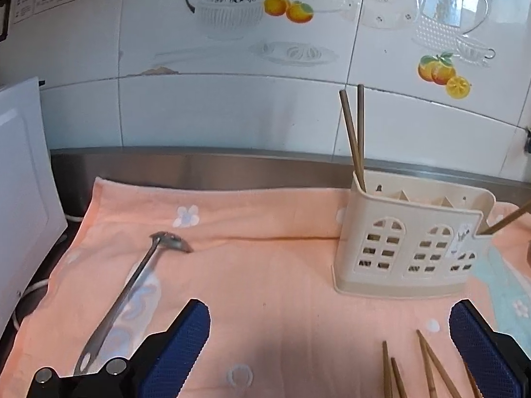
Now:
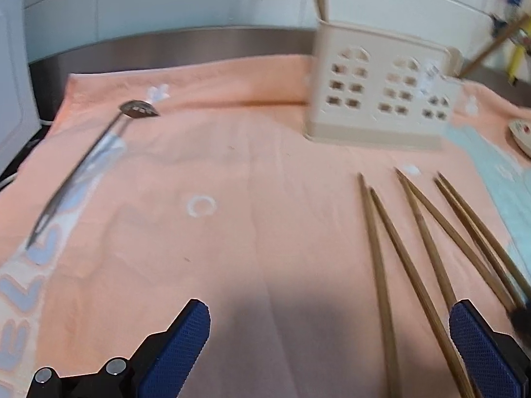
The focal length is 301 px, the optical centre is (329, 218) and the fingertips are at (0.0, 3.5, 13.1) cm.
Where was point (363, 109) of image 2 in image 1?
[393, 270]
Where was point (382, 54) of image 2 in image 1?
[417, 223]
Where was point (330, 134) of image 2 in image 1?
[358, 290]
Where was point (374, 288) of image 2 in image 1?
out of view
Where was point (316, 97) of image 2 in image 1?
[348, 258]
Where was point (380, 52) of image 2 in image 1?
[415, 222]
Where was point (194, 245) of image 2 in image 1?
out of view
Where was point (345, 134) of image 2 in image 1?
[373, 290]
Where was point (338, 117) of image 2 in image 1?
[367, 276]
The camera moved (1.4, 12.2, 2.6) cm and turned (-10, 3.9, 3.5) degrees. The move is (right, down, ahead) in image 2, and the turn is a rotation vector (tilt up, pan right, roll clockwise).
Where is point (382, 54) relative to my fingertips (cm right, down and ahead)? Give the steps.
Same point in image 1: (417, 223)
Lens distortion: too large to triangulate
Depth by eye ≈ 28.4 cm
Right of the camera ≈ 5.7 cm
Down from the camera ≈ -17.6 cm
Offset = (right, down, depth) - fingertips = (5.7, -17.6, 28.4) - (0.0, 3.5, 13.1) = (5.7, -21.1, 15.3) cm
Is that point where the fingertips would close? no
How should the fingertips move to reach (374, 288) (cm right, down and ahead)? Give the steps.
Same point in image 1: out of view, so can't triangulate
Depth by eye ≈ 20.7 cm
Right of the camera ≈ 3.2 cm
Down from the camera ≈ 5.0 cm
Offset = (right, down, depth) - fingertips = (3.2, 5.0, 20.7) - (0.0, 3.5, 13.1) = (3.2, 1.5, 7.6) cm
Is that point where the fingertips would close? no
